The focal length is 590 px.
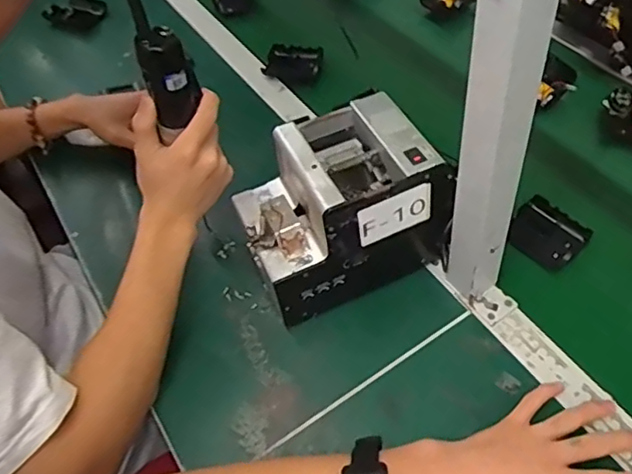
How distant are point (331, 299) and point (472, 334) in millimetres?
145

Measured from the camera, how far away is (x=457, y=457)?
461mm

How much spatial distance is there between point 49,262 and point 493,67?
0.695 meters

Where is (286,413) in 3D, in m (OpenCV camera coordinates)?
(-0.024, 0.158, 0.548)

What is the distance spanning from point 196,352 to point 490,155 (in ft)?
1.126

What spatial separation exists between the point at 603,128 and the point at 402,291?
371mm

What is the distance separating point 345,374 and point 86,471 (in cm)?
22.6

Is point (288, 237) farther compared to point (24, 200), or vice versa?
point (24, 200)

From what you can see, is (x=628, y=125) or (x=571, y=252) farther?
(x=628, y=125)

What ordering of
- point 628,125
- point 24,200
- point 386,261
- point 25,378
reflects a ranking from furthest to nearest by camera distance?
point 24,200, point 628,125, point 386,261, point 25,378

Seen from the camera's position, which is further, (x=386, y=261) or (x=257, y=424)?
(x=386, y=261)

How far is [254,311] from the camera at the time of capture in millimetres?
613

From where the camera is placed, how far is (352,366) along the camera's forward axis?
565 mm

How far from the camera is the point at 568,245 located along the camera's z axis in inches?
24.39

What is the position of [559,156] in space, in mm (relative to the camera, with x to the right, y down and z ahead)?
(327, -108, 754)

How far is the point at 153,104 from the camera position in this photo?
1.810 feet

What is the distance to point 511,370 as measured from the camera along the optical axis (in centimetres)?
53.9

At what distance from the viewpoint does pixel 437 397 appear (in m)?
0.531

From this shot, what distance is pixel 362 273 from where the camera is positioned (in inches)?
23.91

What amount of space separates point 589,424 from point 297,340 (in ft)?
0.914

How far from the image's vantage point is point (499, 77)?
387mm

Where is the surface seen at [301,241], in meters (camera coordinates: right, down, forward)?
(-0.012, 0.004, 0.560)

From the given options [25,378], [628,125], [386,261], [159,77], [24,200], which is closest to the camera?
[25,378]
